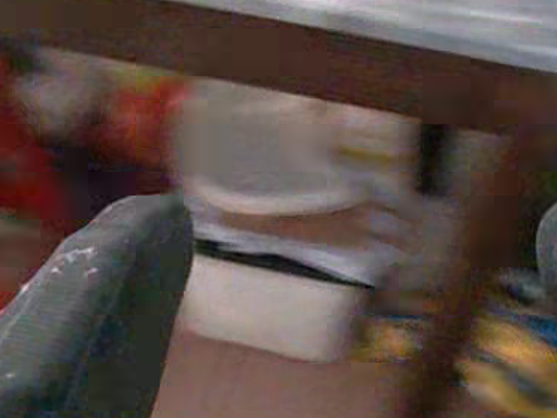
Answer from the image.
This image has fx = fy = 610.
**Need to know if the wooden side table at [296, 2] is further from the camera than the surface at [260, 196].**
No.

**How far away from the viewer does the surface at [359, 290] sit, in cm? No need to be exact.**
It's roughly 99 centimeters from the lens.

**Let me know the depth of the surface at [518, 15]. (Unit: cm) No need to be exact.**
55 centimeters.

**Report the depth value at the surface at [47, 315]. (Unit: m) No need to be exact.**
Maybe 0.07 meters.

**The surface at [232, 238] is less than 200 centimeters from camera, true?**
Yes.

